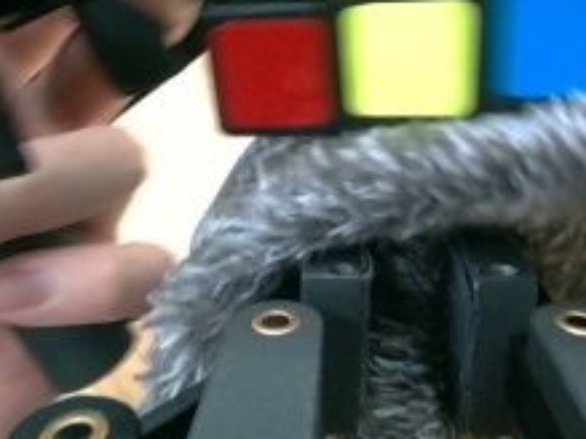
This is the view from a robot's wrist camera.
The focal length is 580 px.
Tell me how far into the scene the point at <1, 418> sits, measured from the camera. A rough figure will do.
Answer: Approximately 16 centimetres.
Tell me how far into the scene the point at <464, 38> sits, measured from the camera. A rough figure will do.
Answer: Approximately 9 centimetres.
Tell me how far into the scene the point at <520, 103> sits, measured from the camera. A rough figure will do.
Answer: Approximately 9 centimetres.
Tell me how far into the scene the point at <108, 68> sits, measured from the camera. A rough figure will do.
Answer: Approximately 14 centimetres.
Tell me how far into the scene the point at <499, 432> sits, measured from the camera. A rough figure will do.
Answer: Approximately 8 centimetres.
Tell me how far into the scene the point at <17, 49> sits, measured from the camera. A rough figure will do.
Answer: Approximately 15 centimetres.
